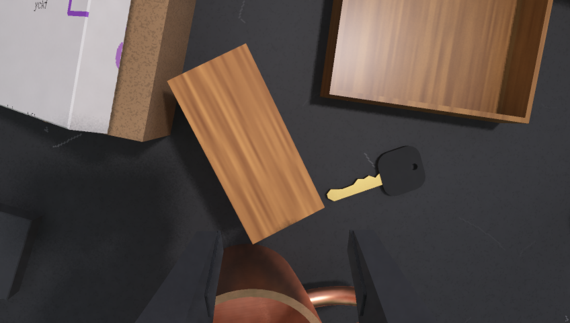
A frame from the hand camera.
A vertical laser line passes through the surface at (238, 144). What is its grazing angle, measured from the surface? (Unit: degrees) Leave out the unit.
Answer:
90
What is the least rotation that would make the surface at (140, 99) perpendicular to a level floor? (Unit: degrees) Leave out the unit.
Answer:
90
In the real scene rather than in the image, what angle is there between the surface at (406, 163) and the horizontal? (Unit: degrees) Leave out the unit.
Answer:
0
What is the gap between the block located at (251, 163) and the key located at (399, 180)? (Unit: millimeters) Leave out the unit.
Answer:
15
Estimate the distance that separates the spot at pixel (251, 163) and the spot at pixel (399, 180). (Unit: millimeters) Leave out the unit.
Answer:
105
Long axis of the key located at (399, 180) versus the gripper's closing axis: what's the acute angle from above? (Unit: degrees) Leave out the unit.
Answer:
17
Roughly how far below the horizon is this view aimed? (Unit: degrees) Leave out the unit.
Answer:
80
